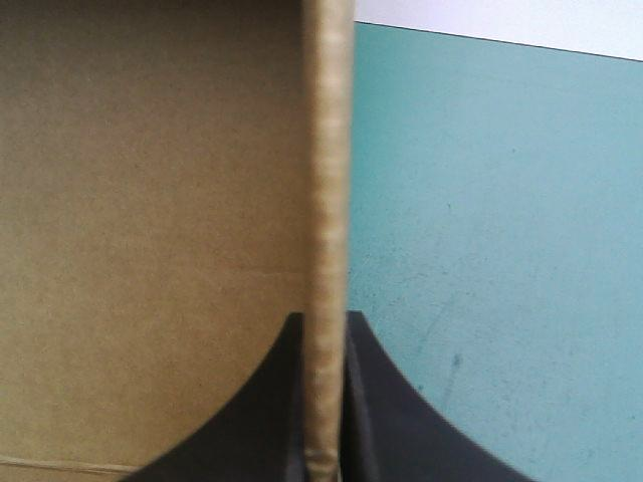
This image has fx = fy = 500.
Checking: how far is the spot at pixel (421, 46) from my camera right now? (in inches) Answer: Looks like 22.8 in.
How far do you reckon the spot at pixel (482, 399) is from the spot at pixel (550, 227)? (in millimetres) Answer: 169 mm or so.
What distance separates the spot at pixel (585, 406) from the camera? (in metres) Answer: 0.390 m from the camera.
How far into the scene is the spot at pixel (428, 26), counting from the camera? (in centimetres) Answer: The depth is 58.7 cm.
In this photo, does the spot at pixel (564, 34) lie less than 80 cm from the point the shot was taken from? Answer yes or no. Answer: Yes.
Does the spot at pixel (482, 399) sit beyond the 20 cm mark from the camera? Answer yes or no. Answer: Yes.
